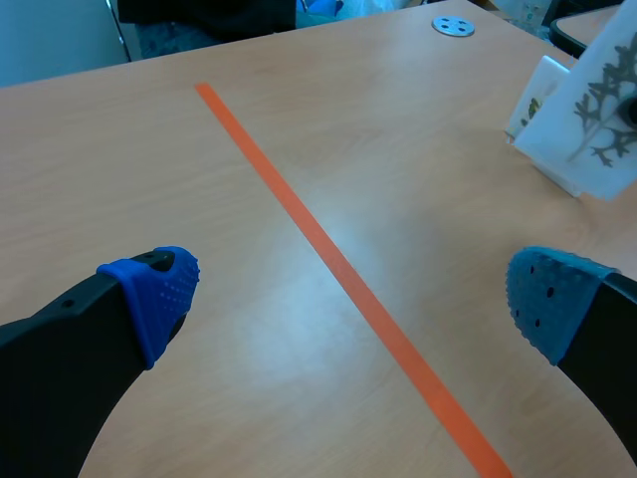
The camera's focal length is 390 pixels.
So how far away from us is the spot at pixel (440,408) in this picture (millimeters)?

277 millimeters

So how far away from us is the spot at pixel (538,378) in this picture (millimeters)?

293 millimeters

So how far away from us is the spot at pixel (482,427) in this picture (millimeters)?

271 millimeters

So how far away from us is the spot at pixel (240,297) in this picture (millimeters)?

317 millimeters

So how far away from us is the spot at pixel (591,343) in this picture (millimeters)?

82 millimeters

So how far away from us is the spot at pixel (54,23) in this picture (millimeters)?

798 millimeters

